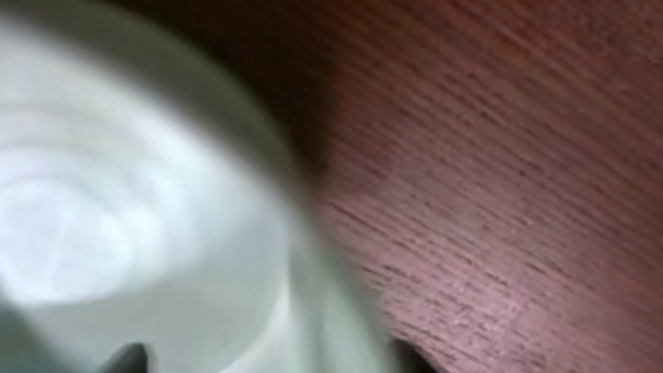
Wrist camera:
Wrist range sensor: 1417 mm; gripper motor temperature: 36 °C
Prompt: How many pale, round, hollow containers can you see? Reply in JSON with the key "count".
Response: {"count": 1}

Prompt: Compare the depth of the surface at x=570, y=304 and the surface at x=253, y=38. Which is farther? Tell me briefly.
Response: The surface at x=570, y=304 is more distant.

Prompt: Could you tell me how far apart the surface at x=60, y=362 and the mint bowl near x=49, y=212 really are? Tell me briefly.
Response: roughly 3.7 cm

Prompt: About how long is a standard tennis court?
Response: A standard tennis court is about 23.8 metres (78 feet) long.

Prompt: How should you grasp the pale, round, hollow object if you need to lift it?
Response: Grip its rim gently and keep it level.

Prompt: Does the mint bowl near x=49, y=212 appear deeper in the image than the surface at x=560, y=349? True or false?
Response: false

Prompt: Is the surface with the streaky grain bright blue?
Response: No, it's reddish brown.

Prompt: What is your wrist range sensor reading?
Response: The wrist range sensor reads 1417 mm.

